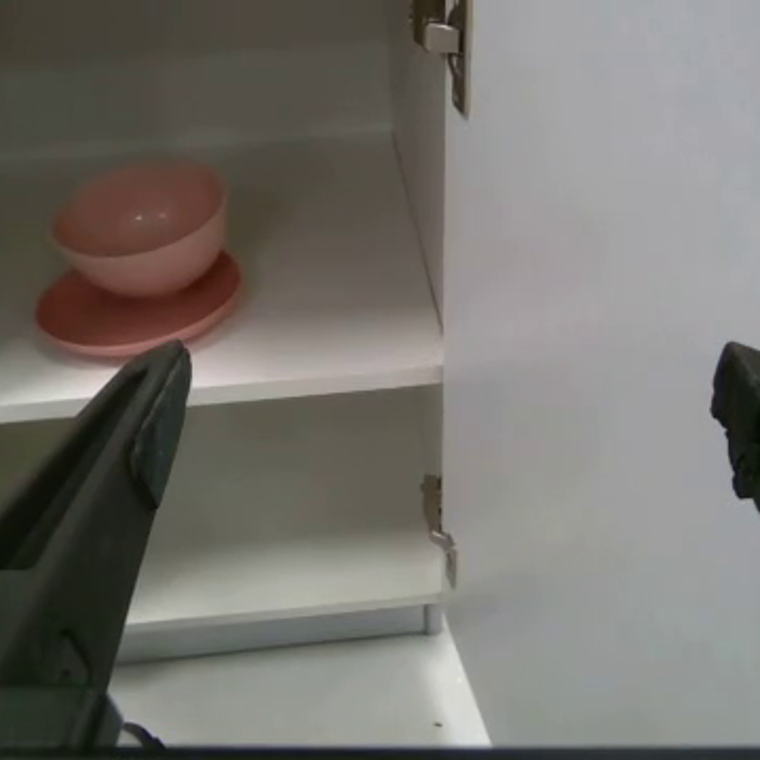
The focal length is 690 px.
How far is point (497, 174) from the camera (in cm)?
33.8
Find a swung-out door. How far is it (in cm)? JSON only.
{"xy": [750, 252], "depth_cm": 18.6}
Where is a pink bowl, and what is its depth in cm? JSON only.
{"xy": [142, 222], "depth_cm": 61.1}
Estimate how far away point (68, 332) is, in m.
0.54
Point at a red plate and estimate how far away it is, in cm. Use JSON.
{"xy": [138, 317], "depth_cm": 54.7}
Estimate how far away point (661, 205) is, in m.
0.22
